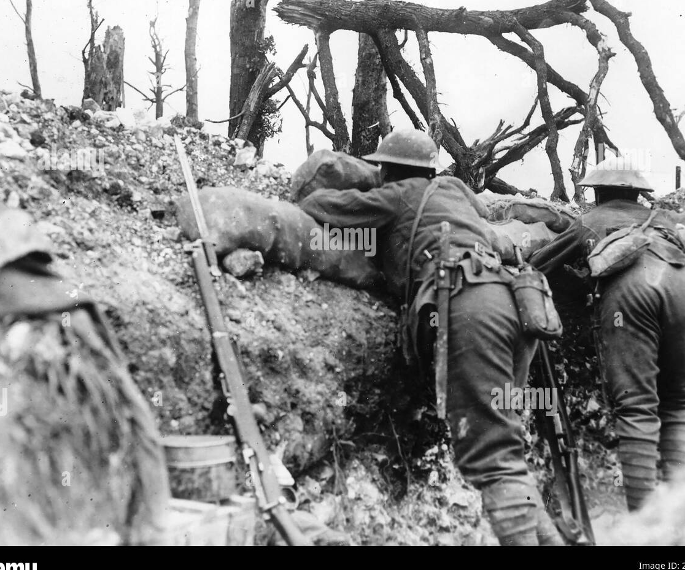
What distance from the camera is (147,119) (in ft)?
15.4

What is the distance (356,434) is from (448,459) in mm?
689

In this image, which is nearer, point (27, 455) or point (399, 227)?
point (27, 455)

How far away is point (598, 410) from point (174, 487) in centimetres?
326

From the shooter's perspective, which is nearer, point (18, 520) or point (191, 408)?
point (18, 520)

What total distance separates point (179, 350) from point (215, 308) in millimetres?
277

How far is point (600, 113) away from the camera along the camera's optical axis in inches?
263

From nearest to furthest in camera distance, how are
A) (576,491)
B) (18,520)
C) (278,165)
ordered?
1. (18,520)
2. (576,491)
3. (278,165)

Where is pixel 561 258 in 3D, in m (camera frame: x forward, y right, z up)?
(4.27, 1.46, 0.18)

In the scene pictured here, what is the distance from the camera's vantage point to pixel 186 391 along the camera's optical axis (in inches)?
121

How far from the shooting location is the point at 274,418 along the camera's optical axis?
3.33m

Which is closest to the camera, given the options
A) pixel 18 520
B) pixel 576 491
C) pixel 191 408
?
pixel 18 520

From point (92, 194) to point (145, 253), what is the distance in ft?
1.78

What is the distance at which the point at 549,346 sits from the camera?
4585 mm

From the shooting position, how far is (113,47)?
757 cm

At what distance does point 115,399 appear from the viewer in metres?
2.51

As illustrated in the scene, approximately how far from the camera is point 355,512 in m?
3.52

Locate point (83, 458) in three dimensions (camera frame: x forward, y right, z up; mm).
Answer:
(2420, -968, -649)

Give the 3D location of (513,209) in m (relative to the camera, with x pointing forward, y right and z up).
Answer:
(4.87, 1.30, 0.57)

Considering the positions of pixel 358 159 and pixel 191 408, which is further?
pixel 358 159

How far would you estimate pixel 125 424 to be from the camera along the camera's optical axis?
2521mm

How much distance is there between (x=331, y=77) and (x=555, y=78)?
2601 millimetres
